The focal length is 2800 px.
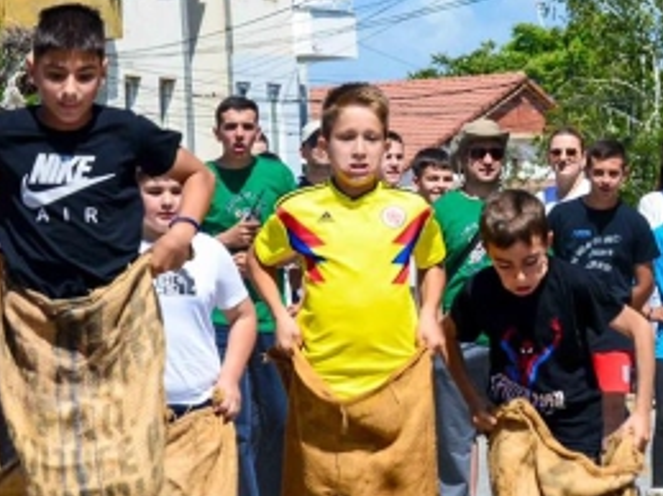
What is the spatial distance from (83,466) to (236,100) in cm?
733

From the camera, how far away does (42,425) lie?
28.5 feet

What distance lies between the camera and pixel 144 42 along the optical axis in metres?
62.7

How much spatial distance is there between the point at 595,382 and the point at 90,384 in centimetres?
221

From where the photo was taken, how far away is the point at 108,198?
29.6 ft

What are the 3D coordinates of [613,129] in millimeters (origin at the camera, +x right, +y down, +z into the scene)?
(5400, -2282, 53468)

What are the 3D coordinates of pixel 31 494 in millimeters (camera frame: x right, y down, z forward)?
(-919, 759, 8684)

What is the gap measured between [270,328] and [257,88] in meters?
54.1

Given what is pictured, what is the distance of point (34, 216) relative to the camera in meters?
8.98

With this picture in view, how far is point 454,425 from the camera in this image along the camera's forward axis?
16.1 metres

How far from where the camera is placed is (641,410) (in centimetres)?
1008

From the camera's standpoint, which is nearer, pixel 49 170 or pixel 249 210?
pixel 49 170

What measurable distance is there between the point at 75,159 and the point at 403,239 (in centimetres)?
148

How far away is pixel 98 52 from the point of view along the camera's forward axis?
9.20m

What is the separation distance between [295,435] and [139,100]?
5323 cm

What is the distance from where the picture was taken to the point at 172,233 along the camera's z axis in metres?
9.25

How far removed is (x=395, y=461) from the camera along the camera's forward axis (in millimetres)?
9484

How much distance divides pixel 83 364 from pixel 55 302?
0.21 m

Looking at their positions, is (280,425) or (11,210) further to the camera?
(280,425)

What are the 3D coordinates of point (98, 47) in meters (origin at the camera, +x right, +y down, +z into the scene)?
(-0.76, -0.66, 9.17)

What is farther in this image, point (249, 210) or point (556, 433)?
point (249, 210)
